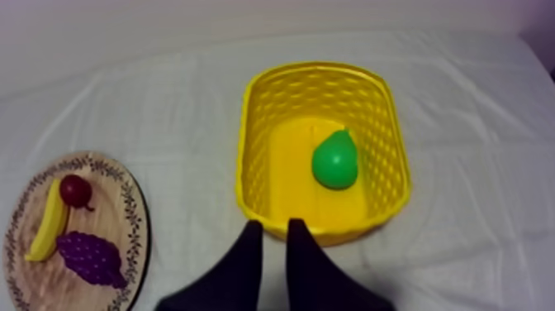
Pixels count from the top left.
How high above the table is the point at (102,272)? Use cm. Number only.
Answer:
4.1
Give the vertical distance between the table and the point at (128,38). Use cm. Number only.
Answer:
4.4
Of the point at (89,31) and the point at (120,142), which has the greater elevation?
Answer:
point at (89,31)
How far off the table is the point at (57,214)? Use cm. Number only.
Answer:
2.6
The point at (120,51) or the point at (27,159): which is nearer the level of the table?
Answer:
point at (27,159)
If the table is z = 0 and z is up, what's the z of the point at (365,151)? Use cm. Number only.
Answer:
1.7
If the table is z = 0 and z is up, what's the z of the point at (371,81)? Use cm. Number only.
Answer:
9.3
